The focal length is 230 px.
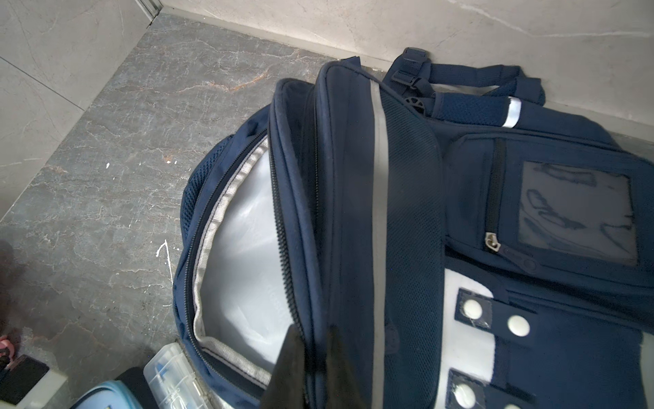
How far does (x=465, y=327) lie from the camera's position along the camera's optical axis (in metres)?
0.192

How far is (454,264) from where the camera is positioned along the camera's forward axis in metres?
0.207

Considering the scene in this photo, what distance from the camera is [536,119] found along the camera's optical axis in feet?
0.831

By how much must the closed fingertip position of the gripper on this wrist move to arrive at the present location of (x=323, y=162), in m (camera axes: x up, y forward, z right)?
(0.069, 0.015, 0.005)

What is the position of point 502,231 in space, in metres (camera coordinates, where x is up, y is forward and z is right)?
(-0.025, 0.218, 0.179)

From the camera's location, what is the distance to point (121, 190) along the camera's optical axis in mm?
388

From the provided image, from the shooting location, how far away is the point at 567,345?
18.3 centimetres

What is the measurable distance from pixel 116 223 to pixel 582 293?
0.579m

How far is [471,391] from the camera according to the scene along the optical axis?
0.178m

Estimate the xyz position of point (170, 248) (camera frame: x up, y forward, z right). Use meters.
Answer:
(-0.062, 0.336, -0.211)

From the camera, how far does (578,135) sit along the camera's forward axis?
0.772 ft

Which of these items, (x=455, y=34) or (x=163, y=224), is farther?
(x=163, y=224)

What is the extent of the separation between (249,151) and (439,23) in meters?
0.307

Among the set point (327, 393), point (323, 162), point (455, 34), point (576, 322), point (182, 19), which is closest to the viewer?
point (327, 393)

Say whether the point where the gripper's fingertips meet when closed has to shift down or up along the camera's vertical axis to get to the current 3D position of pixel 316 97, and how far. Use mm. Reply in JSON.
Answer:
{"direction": "up", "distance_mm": 104}

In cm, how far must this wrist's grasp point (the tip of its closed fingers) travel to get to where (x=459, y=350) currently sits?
16.6

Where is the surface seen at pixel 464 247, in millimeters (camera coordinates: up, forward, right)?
(-40, 222, 145)

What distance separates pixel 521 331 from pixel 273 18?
1.753 feet

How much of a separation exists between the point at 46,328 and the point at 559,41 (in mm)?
748

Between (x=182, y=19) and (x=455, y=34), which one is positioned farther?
(x=182, y=19)

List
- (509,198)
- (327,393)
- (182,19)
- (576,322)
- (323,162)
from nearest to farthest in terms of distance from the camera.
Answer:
(327,393) < (323,162) < (576,322) < (509,198) < (182,19)

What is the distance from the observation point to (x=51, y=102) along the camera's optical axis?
0.472m

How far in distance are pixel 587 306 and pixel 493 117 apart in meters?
0.188

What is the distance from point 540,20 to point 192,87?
499mm

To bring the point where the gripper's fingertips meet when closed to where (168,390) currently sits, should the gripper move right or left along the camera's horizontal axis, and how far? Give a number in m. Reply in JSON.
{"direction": "left", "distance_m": 0.172}

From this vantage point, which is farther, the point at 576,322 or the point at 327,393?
the point at 576,322

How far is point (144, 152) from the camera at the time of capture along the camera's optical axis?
402mm
